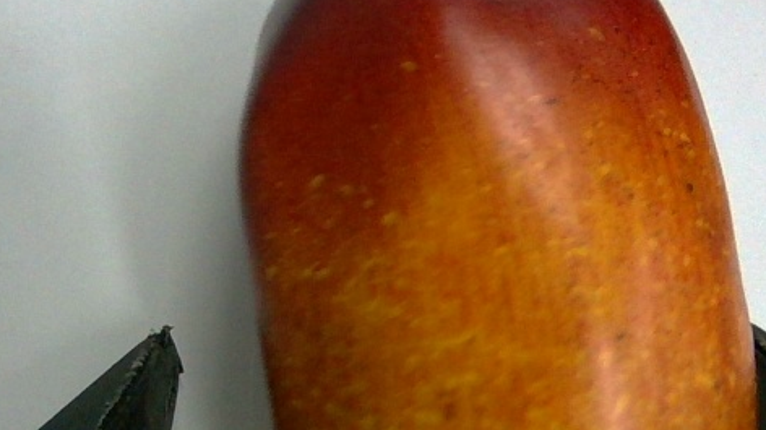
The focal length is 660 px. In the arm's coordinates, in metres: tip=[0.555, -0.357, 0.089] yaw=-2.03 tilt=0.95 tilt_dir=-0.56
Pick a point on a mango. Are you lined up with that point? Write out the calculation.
Mango: pixel (502, 253)
Spot straight below the gripper: (445, 347)
Offset right in the image ≈ -0.003 m
Offset up in the image ≈ 0.001 m
Image right, in the arm's axes = (cos(yaw), sin(yaw)) = (cos(-2.03), sin(-2.03)) = (-0.443, -0.896)
Image up, in the arm's axes = (-sin(yaw), cos(yaw)) = (0.896, -0.443)
Move = offset right × image right + offset up × image up = -0.003 × (-0.443, -0.896) + 0.001 × (0.896, -0.443) = (0.002, 0.002) m
Target = tip + move = (0.555, -0.357) + (0.002, 0.002) = (0.557, -0.355) m
Length of the move = √(0.002² + 0.002²) = 0.003 m
Lined up (within 0.02 m)? 0.003 < 0.02, so yes
